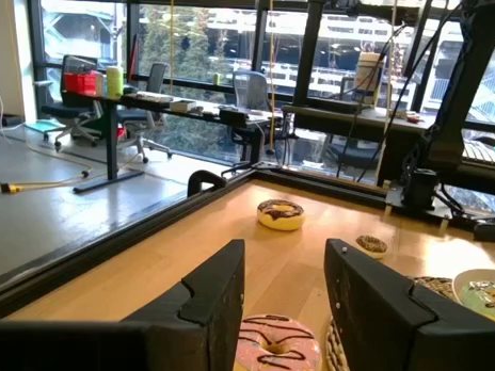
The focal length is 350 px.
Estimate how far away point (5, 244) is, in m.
1.915
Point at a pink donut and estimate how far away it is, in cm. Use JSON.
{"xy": [278, 347], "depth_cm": 29.4}
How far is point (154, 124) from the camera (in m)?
3.702
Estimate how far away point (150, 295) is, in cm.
37.7
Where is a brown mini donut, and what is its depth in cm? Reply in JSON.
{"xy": [372, 245], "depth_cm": 53.7}
